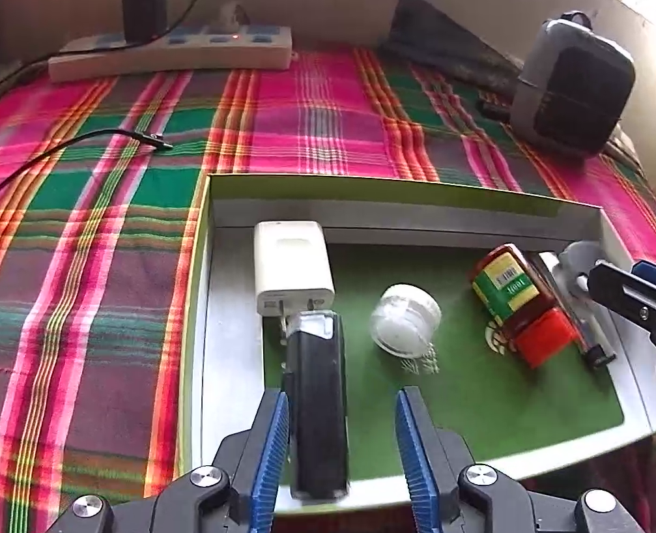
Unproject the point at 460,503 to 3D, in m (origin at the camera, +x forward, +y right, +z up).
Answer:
(0.070, 0.028, -0.049)

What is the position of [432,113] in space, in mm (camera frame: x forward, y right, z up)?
(345, 95, 143)

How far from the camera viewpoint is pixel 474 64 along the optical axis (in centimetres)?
41.7

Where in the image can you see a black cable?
(9, 177)

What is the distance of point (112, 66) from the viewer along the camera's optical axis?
31.9 centimetres

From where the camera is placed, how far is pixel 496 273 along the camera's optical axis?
18.7cm

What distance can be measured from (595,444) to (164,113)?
14.05 inches

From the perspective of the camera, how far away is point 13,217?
0.192 meters

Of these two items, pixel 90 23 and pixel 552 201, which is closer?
pixel 552 201

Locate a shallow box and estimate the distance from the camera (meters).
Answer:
[408, 211], 0.207 meters

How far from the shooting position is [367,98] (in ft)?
1.120

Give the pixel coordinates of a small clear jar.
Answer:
(404,316)

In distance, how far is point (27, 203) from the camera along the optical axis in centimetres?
20.0

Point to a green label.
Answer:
(518, 303)

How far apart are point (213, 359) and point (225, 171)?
0.419 ft

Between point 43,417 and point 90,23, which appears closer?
point 43,417

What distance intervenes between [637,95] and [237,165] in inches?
25.45

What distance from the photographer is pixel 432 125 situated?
320mm

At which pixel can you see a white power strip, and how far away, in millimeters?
(173, 53), 326 millimeters

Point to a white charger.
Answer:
(292, 264)

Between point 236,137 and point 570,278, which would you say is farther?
point 236,137

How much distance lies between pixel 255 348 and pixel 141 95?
266 millimetres

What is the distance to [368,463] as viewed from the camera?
5.44 inches
